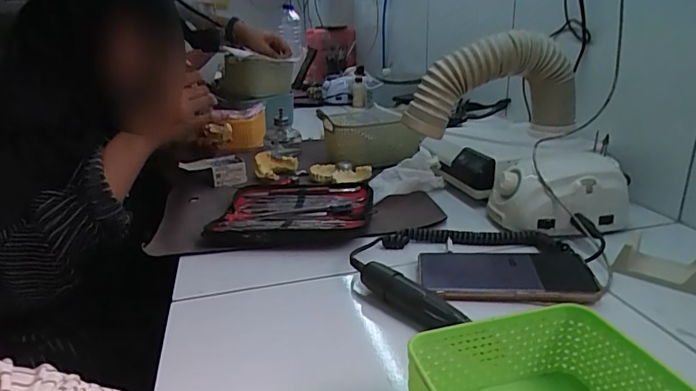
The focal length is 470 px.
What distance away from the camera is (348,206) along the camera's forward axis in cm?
62.9

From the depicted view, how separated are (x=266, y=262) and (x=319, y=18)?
1.942 meters

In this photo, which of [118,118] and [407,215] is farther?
[118,118]

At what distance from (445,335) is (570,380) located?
10.2 centimetres

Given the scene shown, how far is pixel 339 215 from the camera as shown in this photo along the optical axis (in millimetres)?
609

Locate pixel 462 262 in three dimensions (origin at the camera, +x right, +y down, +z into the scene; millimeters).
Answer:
(115, 68, 478)

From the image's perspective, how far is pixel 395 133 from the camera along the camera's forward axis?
0.779 meters

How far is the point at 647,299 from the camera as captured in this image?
42.4 centimetres

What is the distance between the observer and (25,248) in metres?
0.552

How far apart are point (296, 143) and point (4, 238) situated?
1.718ft

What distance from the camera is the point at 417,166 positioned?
27.90 inches

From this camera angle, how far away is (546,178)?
53.7 centimetres

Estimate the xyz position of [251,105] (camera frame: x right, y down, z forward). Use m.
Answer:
(-0.201, -0.189, 0.987)

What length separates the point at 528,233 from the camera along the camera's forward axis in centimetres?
53.8

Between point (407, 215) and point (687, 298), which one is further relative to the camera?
point (407, 215)

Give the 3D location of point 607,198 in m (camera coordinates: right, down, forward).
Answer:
(0.293, 0.003, 0.534)

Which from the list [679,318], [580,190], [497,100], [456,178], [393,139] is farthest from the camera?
[497,100]

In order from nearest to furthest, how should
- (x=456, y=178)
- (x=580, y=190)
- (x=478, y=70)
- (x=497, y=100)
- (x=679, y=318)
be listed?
1. (x=679, y=318)
2. (x=580, y=190)
3. (x=478, y=70)
4. (x=456, y=178)
5. (x=497, y=100)

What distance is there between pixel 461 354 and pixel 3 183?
58.9cm

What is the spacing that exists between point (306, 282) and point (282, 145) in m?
0.489

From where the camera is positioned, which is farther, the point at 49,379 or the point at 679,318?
the point at 679,318

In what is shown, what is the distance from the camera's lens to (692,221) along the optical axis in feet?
1.862

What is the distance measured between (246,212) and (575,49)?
1.782ft
